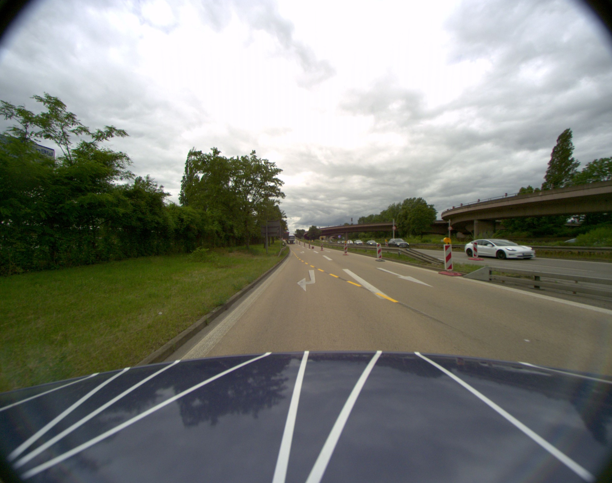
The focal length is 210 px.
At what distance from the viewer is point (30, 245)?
7.45 m

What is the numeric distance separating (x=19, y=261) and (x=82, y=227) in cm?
256

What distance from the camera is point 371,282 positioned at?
8.55 metres

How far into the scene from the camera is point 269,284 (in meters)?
8.54

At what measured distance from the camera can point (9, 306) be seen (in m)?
4.76

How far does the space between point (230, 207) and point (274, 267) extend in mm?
10895

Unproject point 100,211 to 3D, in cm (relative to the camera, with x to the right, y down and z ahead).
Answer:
(-928, -146, 967)

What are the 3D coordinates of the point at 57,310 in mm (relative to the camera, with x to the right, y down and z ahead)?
(-5393, 1439, 4638)

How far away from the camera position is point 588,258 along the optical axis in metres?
12.7

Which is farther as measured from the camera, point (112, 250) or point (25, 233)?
point (112, 250)

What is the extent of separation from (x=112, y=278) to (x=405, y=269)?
1313 cm

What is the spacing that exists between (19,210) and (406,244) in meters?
35.9

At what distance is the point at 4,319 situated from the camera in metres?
4.11

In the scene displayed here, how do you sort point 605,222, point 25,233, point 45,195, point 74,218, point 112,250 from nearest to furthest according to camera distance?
point 25,233
point 45,195
point 74,218
point 112,250
point 605,222

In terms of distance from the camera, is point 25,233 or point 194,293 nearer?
point 194,293

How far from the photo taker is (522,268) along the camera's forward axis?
11149 millimetres

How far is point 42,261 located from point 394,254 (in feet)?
65.8

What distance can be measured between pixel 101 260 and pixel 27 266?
9.13 feet

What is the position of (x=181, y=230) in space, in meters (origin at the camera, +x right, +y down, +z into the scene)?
(-9.23, -0.97, 15.80)

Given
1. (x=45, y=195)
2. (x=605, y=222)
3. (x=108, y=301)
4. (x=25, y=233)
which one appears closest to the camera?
(x=108, y=301)

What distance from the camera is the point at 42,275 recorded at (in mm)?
7637

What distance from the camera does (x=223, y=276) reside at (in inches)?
377
